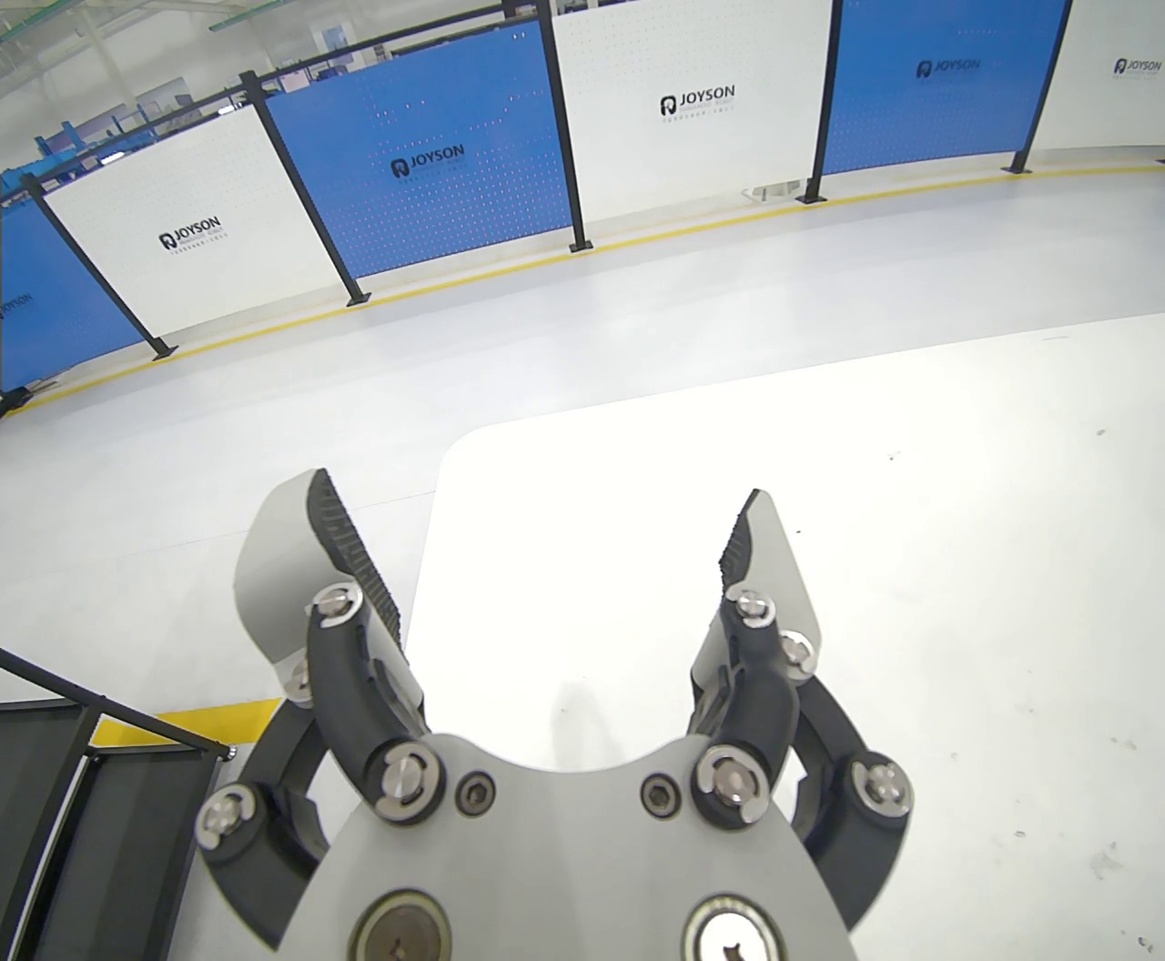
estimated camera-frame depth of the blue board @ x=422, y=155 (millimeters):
2082
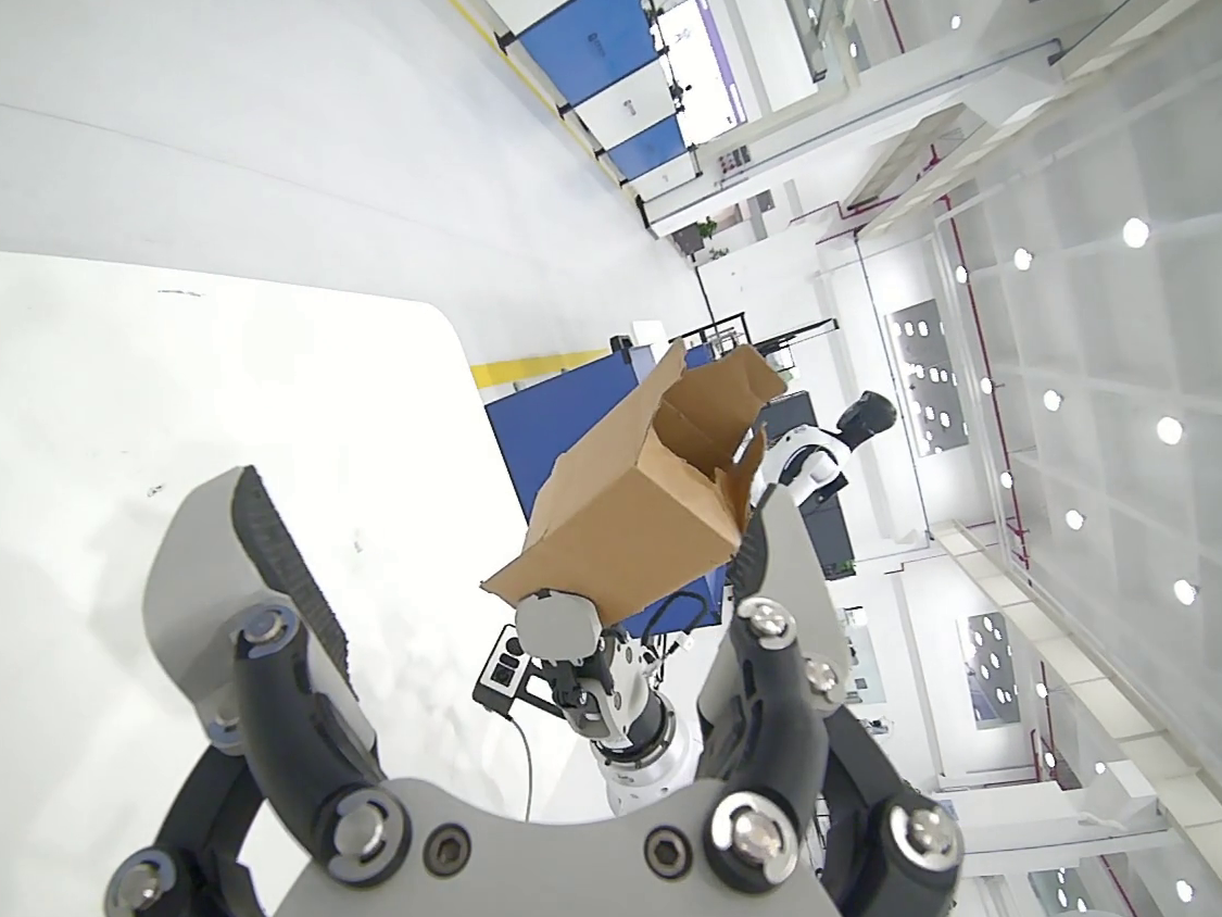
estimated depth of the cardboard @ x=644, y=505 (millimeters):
263
